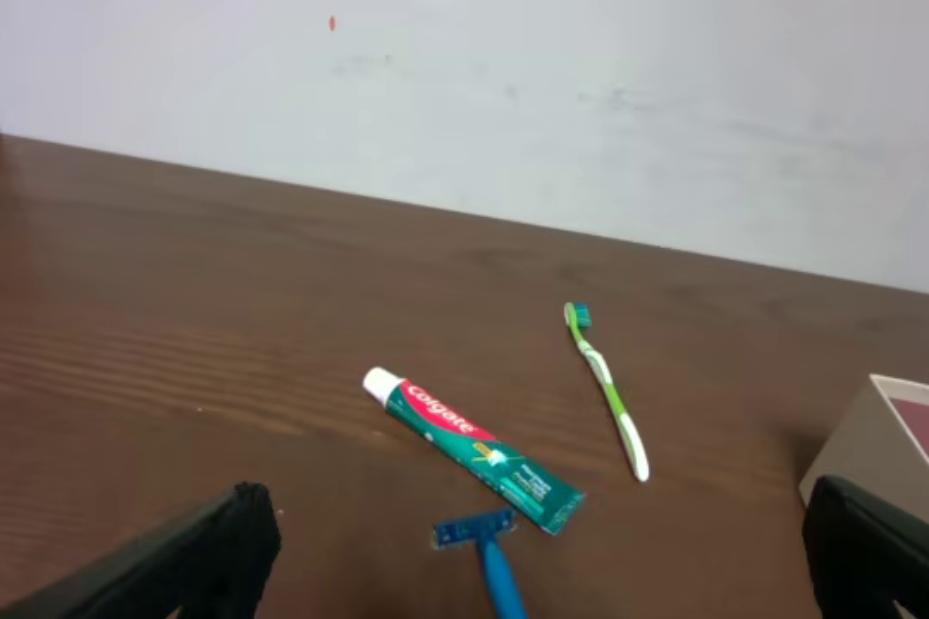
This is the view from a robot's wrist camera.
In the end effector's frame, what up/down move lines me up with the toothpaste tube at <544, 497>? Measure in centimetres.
14.4 cm down

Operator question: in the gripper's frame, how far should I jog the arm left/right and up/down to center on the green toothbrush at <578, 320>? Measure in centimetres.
4.0 cm to the right / 13.2 cm down

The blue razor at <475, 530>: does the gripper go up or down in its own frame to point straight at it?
down

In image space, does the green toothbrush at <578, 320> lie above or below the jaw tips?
above

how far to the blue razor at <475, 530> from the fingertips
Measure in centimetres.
20.0 cm

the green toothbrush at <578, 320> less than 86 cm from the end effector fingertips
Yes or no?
yes

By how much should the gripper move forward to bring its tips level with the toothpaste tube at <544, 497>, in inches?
5.8 in

